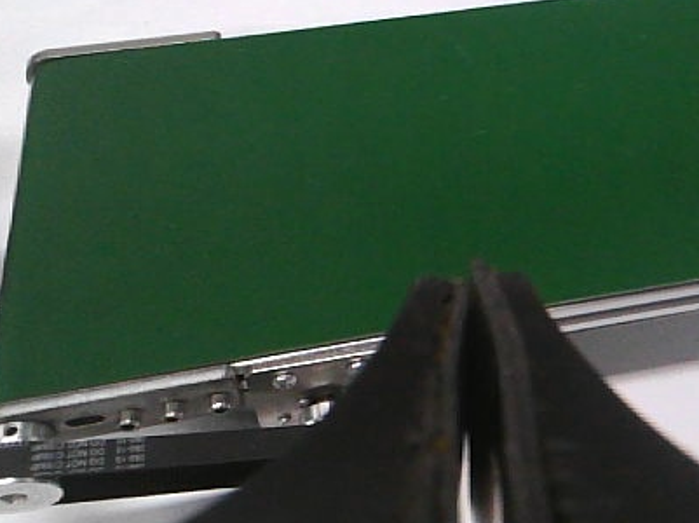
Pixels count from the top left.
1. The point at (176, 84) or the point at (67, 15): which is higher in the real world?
point at (176, 84)
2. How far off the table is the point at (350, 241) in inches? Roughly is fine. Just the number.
3
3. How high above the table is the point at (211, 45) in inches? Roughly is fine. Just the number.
3
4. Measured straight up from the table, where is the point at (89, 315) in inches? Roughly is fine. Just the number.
3
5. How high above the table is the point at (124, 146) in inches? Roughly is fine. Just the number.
3
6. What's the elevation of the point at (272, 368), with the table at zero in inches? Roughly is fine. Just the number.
3
